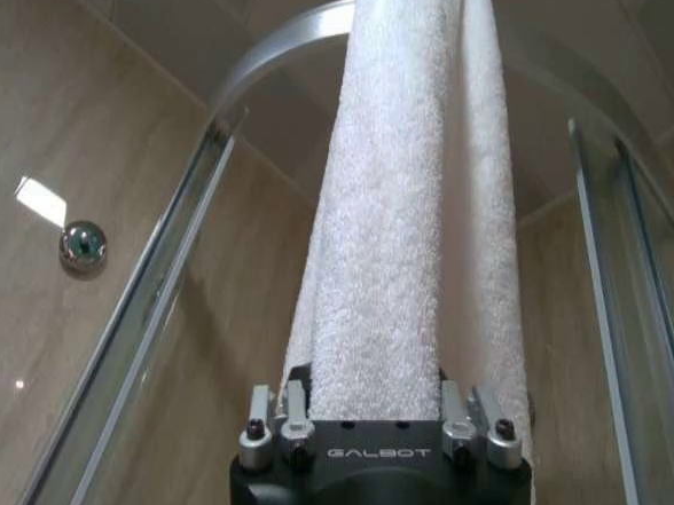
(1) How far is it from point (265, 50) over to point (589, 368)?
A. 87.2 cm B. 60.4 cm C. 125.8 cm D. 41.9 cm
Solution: A
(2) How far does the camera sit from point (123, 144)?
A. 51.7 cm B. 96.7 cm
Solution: B
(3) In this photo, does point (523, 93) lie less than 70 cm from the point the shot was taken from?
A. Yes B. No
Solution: B
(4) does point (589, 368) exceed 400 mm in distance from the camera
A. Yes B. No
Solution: A
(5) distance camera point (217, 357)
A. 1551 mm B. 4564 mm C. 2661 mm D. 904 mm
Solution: D
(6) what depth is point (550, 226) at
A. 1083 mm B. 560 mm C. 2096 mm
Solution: A
